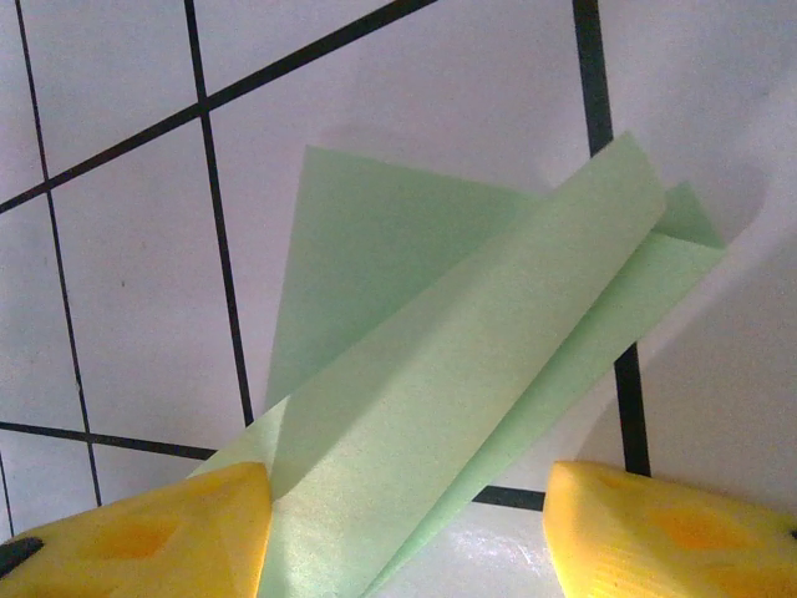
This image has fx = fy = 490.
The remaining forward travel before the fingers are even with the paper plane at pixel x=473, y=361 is 0.6 cm.
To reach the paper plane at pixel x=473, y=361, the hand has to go right.
